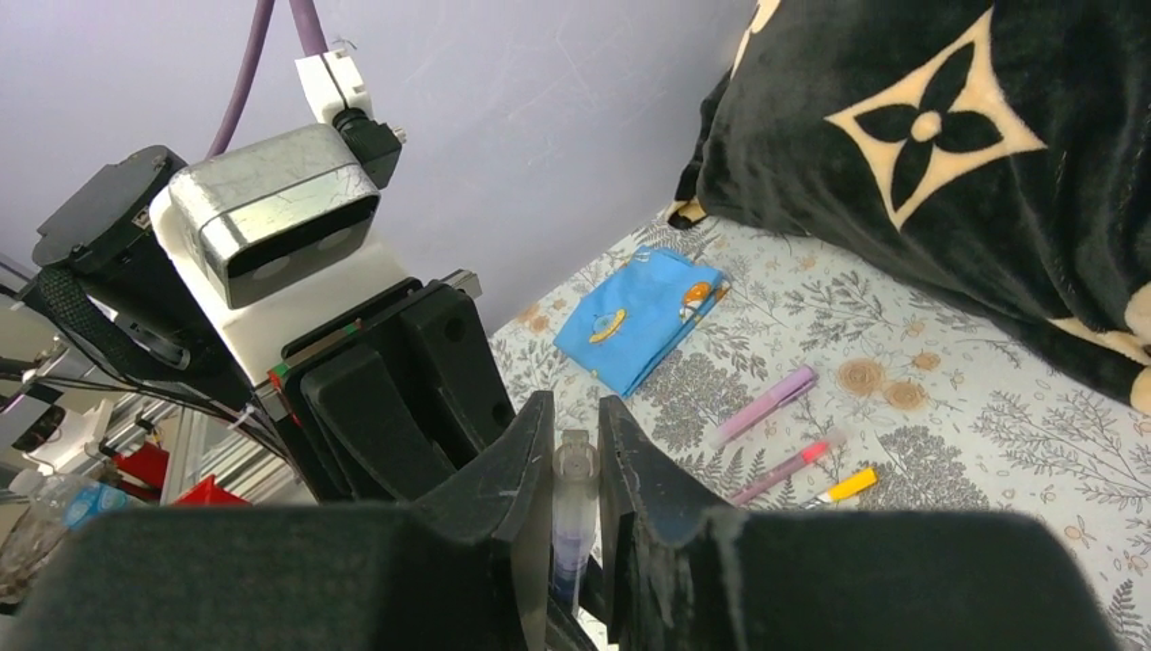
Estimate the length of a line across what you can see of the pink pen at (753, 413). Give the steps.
True size ≈ 11.6 cm
Endpoints: (710, 445), (813, 372)
Apparent size = √((813 − 710)² + (445 − 372)²) = 126 px
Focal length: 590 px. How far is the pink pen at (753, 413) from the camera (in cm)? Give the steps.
Depth = focal length × true size / apparent size = 590 × 11.6 / 126 = 54.3 cm
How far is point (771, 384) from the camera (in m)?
0.571
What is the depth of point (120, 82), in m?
0.547
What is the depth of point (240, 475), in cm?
90.2
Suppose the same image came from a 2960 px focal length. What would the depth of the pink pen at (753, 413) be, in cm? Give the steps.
Depth = focal length × true size / apparent size = 2960 × 11.6 / 126 = 272.5 cm
